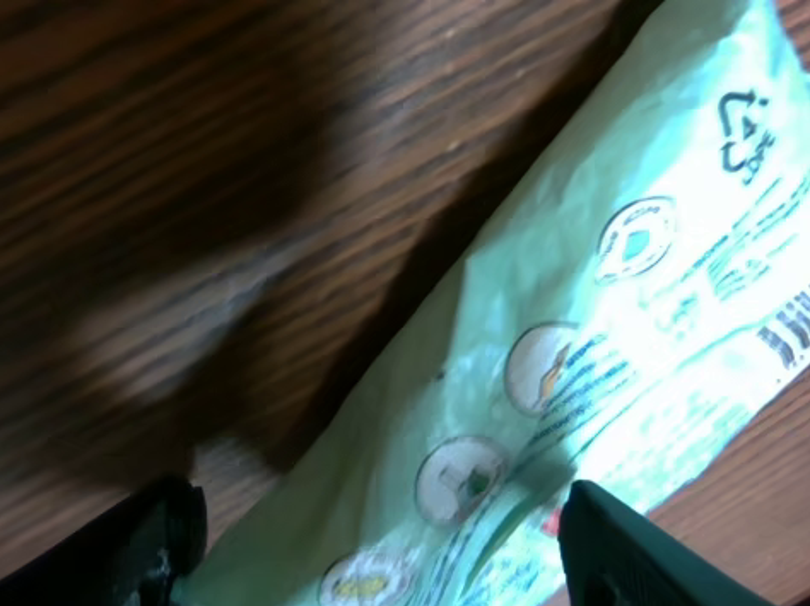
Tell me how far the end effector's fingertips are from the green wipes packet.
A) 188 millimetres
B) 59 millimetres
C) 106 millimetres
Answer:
B
